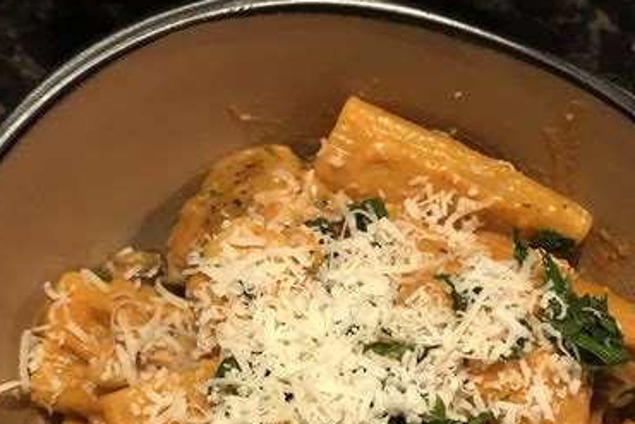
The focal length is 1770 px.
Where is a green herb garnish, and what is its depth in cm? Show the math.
Location: (582, 323)
Endpoints: (543, 251), (611, 364)
Apparent size = √((611 - 543)² + (364 - 251)²) = 132 px
True size ≈ 2.5 cm
Depth = focal length · true size / apparent size = 1770 · 2.5 / 132 = 33.5 cm
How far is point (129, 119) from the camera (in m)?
0.346
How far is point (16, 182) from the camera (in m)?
0.335
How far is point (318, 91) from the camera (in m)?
0.352
